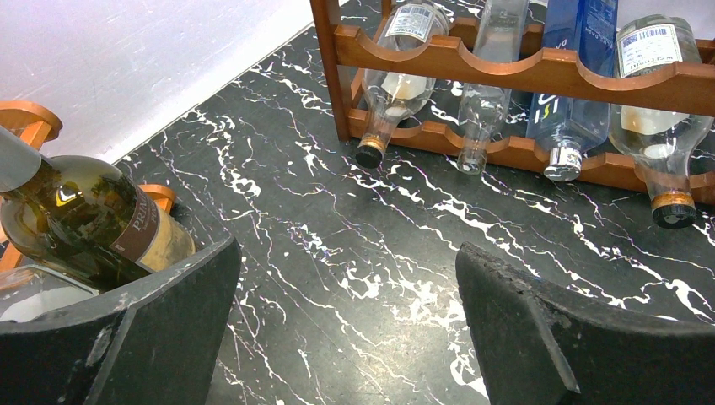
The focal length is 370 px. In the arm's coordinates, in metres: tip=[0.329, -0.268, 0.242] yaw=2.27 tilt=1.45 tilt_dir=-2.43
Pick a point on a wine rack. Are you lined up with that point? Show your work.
Wine rack: pixel (30, 121)
Where the gripper would land, going straight down: (371, 356)
Gap right in the picture ≈ -0.288 m
Gap up in the picture ≈ 0.169 m
Picture right, in the arm's axes = (cos(yaw), sin(yaw)) = (cos(2.27), sin(2.27)) = (-0.644, 0.765)
Picture up, in the arm's axes = (-sin(yaw), cos(yaw)) = (-0.765, -0.644)
Move = gap right × picture right + gap up × picture up = -0.288 × (-0.644, 0.765) + 0.169 × (-0.765, -0.644) = (0.056, -0.329) m
Target = tip + move = (0.329, -0.268) + (0.056, -0.329) = (0.385, -0.597) m
Distance to move = √(0.056² + (-0.329)²) = 0.334 m
Lined up (within 0.02 m)? 0.334 ≥ 0.02, so no
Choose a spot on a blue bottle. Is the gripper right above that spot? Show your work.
Blue bottle: pixel (567, 128)
Where the gripper would land, going straight down: (371, 356)
Gap right in the picture ≈ 0.210 m
Gap up in the picture ≈ 0.202 m
Picture right, in the arm's axes = (cos(yaw), sin(yaw)) = (cos(2.27), sin(2.27)) = (-0.644, 0.765)
Picture up, in the arm's axes = (-sin(yaw), cos(yaw)) = (-0.765, -0.644)
Move = gap right × picture right + gap up × picture up = 0.210 × (-0.644, 0.765) + 0.202 × (-0.765, -0.644) = (-0.290, 0.031) m
Target = tip + move = (0.329, -0.268) + (-0.290, 0.031) = (0.039, -0.237) m
Distance to move = √((-0.290)² + 0.031²) = 0.292 m
Lined up (within 0.02 m)? 0.292 ≥ 0.02, so no
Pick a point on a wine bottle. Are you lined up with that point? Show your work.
Wine bottle: pixel (85, 224)
Where the gripper would land, going straight down: (371, 356)
Gap right in the picture ≈ -0.163 m
Gap up in the picture ≈ 0.043 m
Picture right, in the arm's axes = (cos(yaw), sin(yaw)) = (cos(2.27), sin(2.27)) = (-0.644, 0.765)
Picture up, in the arm's axes = (-sin(yaw), cos(yaw)) = (-0.765, -0.644)
Move = gap right × picture right + gap up × picture up = -0.163 × (-0.644, 0.765) + 0.043 × (-0.765, -0.644) = (0.072, -0.152) m
Target = tip + move = (0.329, -0.268) + (0.072, -0.152) = (0.401, -0.420) m
Distance to move = √(0.072² + (-0.152)²) = 0.168 m
Lined up (within 0.02 m)? 0.168 ≥ 0.02, so no
